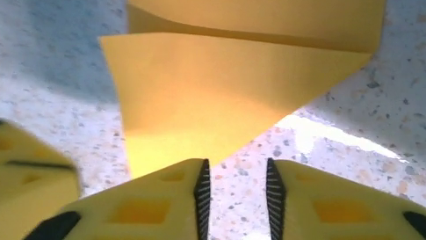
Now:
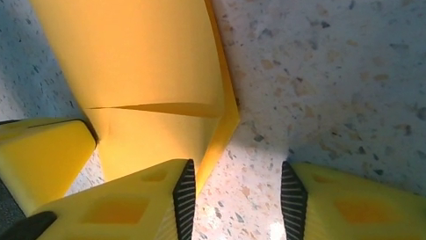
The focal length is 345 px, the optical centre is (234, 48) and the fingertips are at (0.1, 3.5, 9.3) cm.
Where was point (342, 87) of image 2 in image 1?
out of view
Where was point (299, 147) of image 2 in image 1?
[418, 100]
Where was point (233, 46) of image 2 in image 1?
out of view
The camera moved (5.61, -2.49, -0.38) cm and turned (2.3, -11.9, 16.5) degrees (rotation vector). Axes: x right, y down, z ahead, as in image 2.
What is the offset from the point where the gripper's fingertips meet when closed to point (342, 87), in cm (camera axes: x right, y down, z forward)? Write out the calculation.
Same point in image 1: out of view, so can't triangulate
Depth ≈ 7.4 cm
Right of the camera = (x - centre x) × depth / focal length = (342 - 234) × 7.4 / 345 = 2.3 cm
Down from the camera = (y - centre y) × depth / focal length = (87 - 48) × 7.4 / 345 = 0.8 cm
From the fingertips = (right, down, depth) - fingertips = (2.3, 0.8, 7.4) - (0.1, 3.5, 9.3) = (2.2, -2.7, -1.9) cm
Between the fingers? no
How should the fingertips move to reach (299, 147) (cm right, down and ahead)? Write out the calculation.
Same point in image 1: (418, 100)
Lens distortion: small
Without the rotation = (418, 100) rotated by (-2.3, 11.9, -16.5) degrees = (535, 49)
Shift in x = 535 - 299 = 236 px
Pixels from centre = 535 - 234 = 301 px
Depth = (focal length × move right - pixels from centre × move ahead) / shift = (345 × 5.61 - 301 × (-0.38)) / 236 = (1935.45 - (-114.38)) / 236 = 2049.83 / 236 = 8.7 cm
Right of the camera = (x - centre x) × depth / focal length = (299 - 234) × 8.7 / 345 = 1.6 cm
Down from the camera = (y - centre y) × depth / focal length = (147 - 48) × 8.7 / 345 = 2.5 cm
From the fingertips = (right, down, depth) - fingertips = (1.6, 2.5, 8.7) - (0.1, 3.5, 9.3) = (1.5, -1.0, -0.6) cm
Between the fingers? maybe
